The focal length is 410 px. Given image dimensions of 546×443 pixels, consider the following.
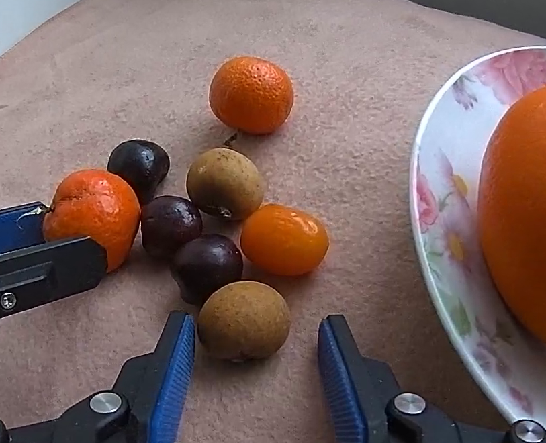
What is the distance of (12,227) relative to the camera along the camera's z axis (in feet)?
0.495

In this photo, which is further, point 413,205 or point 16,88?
point 16,88

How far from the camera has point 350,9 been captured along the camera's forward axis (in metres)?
0.242

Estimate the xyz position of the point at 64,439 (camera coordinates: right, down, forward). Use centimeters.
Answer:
(-3.8, 4.1, 6.2)

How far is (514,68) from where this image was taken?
0.146 m

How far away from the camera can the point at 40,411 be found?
12.1cm

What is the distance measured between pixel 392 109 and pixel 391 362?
116 mm

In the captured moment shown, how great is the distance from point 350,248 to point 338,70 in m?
0.108

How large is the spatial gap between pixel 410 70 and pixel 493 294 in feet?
0.448

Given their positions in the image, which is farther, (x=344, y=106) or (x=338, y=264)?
(x=344, y=106)

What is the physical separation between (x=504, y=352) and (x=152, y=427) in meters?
0.086

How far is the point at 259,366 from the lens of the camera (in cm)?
12.4

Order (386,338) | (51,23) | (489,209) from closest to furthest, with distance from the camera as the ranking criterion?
1. (489,209)
2. (386,338)
3. (51,23)

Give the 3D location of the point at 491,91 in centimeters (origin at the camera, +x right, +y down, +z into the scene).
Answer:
(8.8, -5.1, 14.3)

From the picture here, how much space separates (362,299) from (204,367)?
0.056m

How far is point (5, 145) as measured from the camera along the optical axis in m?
0.227

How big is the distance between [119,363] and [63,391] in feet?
0.083

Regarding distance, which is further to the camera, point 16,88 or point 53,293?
point 16,88

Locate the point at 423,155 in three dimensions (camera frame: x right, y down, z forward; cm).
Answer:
(4.7, -2.1, 12.2)

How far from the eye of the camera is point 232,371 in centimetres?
12.4

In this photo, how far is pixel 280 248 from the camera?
13.1 centimetres

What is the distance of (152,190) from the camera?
0.560 ft

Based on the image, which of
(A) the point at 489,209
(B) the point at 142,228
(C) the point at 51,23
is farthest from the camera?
(C) the point at 51,23
